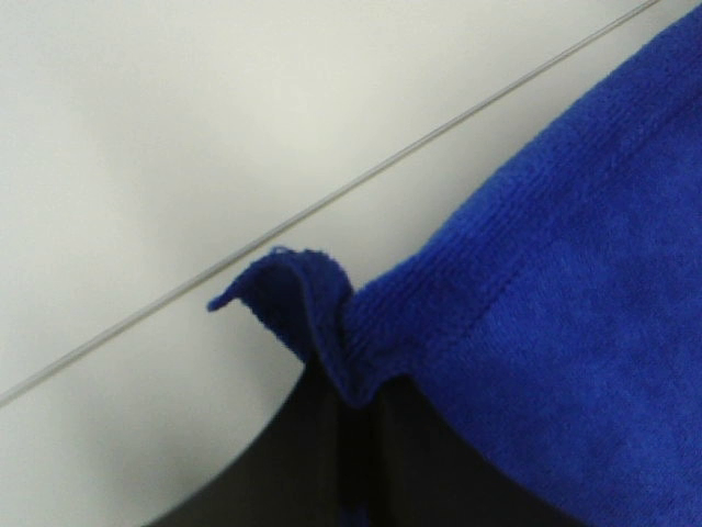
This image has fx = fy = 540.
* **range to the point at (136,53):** 9.9 in.
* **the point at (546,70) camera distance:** 10.3 in.
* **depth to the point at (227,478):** 2.7 in.
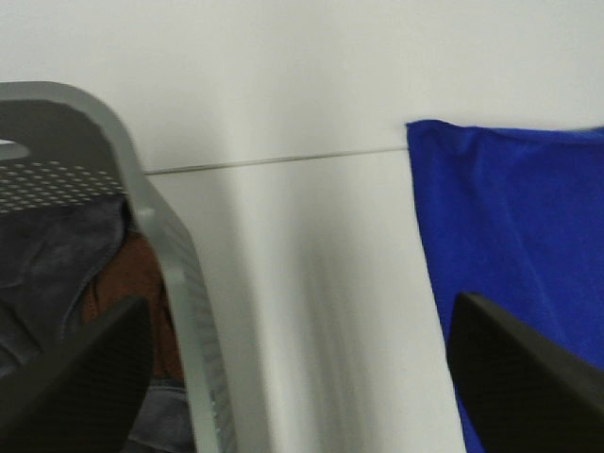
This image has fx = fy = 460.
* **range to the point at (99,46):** 16.8 in.
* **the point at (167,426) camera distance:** 13.0 in.
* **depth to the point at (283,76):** 16.9 in.
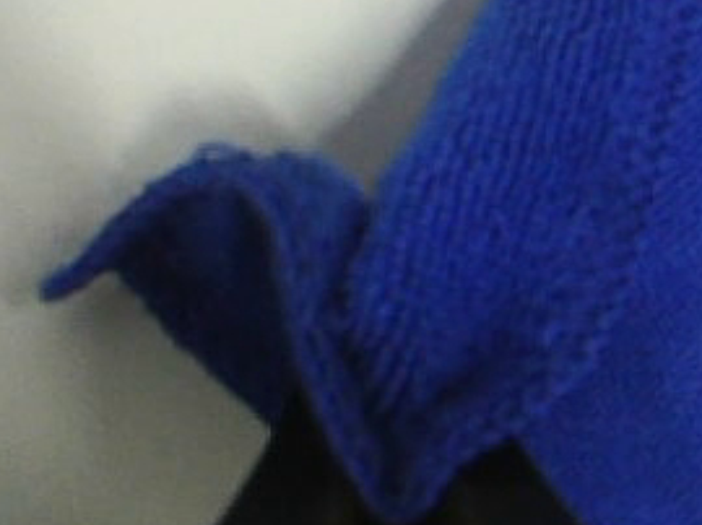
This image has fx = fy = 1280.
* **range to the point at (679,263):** 5.4 in.
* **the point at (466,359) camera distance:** 4.4 in.
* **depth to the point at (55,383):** 4.6 in.
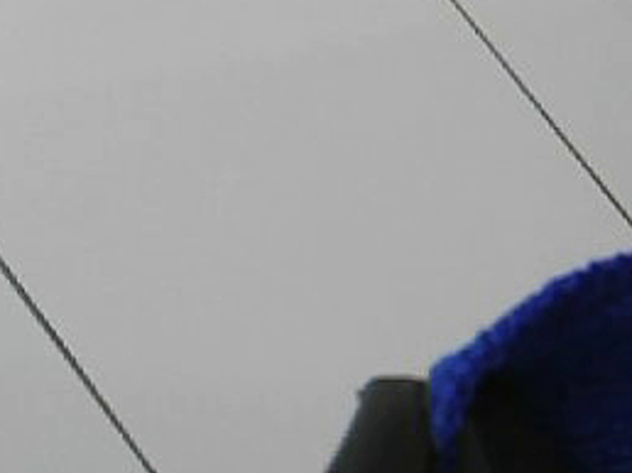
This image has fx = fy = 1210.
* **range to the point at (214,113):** 34.8 in.
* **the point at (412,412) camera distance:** 4.2 in.
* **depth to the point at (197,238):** 34.4 in.
